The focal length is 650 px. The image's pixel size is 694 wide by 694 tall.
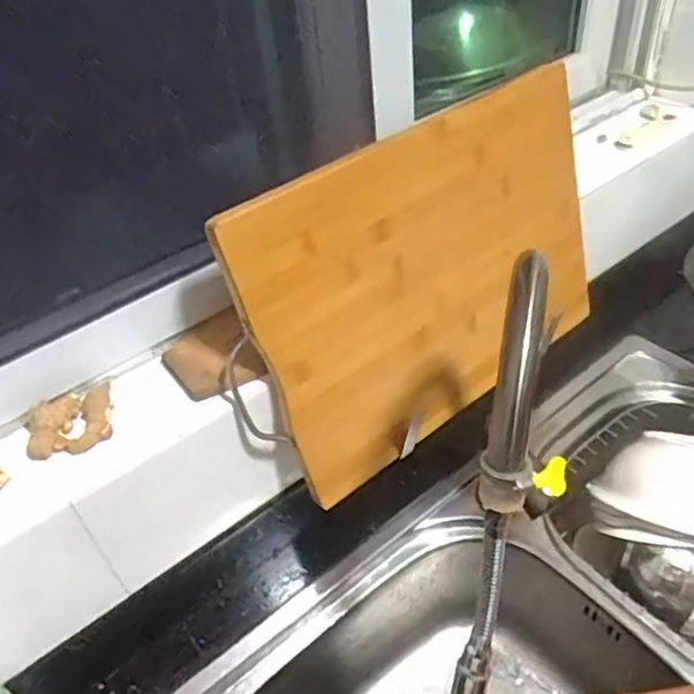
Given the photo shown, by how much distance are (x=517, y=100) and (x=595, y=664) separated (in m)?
0.58

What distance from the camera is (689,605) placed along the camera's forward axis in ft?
2.04

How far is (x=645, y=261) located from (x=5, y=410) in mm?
849

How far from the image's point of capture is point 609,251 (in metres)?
1.02

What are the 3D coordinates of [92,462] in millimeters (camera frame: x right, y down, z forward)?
(-196, 90, 500)

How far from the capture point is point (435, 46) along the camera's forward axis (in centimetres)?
107.8

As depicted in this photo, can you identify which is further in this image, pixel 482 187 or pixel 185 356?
pixel 482 187

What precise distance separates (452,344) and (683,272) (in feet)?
1.63

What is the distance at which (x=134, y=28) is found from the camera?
0.56 meters

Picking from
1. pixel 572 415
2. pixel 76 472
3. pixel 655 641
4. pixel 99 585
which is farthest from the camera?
pixel 572 415

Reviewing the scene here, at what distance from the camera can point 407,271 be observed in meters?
0.58

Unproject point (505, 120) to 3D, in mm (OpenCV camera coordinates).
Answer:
(148, -211, 603)

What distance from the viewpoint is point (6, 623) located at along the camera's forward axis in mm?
491

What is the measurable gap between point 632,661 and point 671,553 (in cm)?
13.4

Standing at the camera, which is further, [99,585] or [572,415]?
[572,415]

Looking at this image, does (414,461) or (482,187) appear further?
(414,461)

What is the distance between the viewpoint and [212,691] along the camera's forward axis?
1.931 ft

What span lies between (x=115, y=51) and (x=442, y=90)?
17.73 inches

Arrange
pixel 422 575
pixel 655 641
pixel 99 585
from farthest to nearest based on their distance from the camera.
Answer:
pixel 422 575
pixel 655 641
pixel 99 585

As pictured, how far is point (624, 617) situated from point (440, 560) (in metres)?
0.19

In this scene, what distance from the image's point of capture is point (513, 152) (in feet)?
2.05

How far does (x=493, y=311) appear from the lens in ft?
2.20

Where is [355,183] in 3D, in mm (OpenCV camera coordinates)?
(7, -131, 520)
